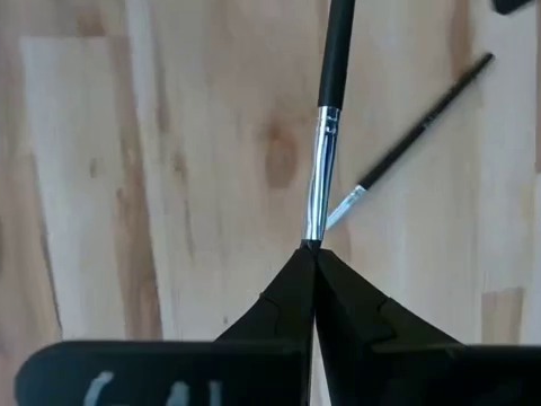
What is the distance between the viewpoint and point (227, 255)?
180mm

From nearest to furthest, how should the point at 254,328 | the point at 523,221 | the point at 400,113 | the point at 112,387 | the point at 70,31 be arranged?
the point at 112,387 → the point at 254,328 → the point at 70,31 → the point at 400,113 → the point at 523,221

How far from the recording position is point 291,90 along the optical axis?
17.9cm

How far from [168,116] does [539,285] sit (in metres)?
0.238

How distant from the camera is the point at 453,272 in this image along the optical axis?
20.5cm

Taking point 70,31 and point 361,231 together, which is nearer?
point 70,31

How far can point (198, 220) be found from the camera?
0.177 meters

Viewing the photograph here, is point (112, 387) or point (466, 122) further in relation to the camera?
point (466, 122)

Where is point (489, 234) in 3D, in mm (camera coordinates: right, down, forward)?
(129, 18, 208)

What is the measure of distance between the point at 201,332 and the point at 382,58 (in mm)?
167

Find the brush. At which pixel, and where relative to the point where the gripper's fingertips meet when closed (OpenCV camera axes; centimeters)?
(325,134), offset (0.2, -4.1, 0.3)

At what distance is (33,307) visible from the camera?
166 mm

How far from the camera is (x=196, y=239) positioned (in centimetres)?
17.7

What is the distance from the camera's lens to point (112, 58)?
0.164 metres

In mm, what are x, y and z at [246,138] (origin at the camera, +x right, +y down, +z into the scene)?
(-12, -31, 177)

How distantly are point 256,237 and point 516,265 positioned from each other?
0.527 feet

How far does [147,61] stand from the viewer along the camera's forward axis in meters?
0.166
